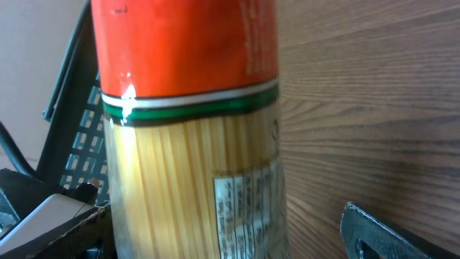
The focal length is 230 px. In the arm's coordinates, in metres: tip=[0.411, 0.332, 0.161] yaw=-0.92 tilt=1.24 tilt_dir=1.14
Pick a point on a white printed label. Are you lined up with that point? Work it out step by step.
White printed label: at (249, 209)
Going straight down, the gripper lands at: (406, 242)
Offset right in the picture ≈ 0.028 m, after correcting for the viewing angle (in raw pixels, the point is left of the landing spot)
Offset up in the picture ≈ -0.005 m, after correcting for the viewing angle (in raw pixels, the point is above the landing spot)
Picture right, in the arm's axes = (cos(yaw), sin(yaw)) = (cos(-0.92), sin(-0.92)) = (0.606, -0.796)
Picture up, in the arm's axes = (-sin(yaw), cos(yaw)) = (0.796, 0.606)
Move = offset right × picture right + offset up × picture up = 0.028 × (0.606, -0.796) + (-0.005) × (0.796, 0.606) = (0.013, -0.025) m
Target = tip + move = (0.411, 0.332) + (0.013, -0.025) = (0.424, 0.307) m
Length of the move = √(0.013² + (-0.025)²) = 0.028 m
Lined up (within 0.02 m)? 0.028 ≥ 0.02, so no
